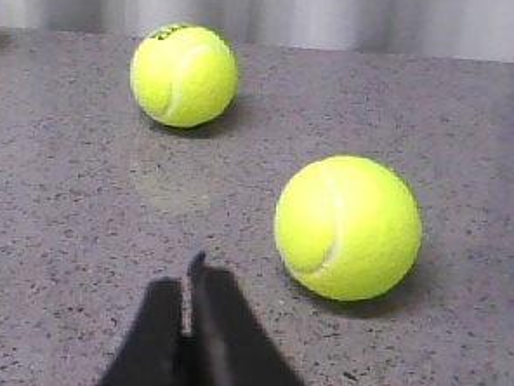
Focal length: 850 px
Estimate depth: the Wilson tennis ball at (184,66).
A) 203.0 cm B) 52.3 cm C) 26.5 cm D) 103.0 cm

B

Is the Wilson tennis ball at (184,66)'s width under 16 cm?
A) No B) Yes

B

